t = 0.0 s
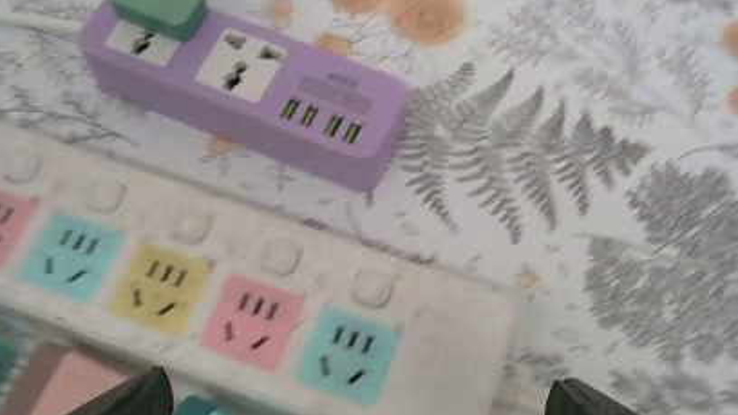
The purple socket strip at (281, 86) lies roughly 22.2 centimeters from the fingertips.
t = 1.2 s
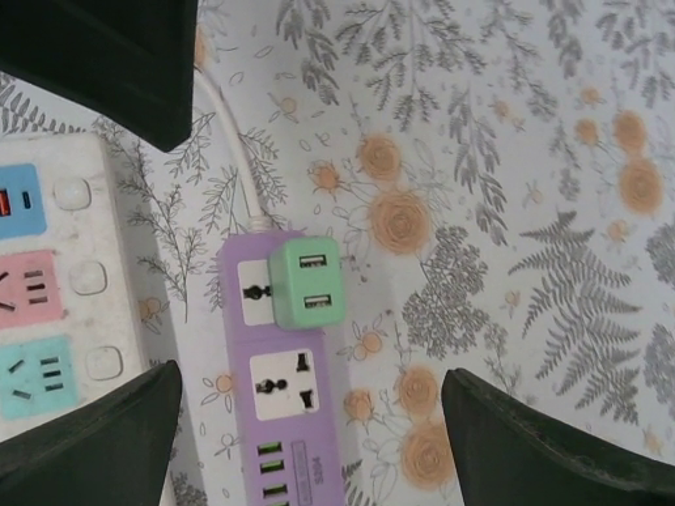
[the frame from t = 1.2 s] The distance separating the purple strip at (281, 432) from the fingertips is 12.7 centimeters.
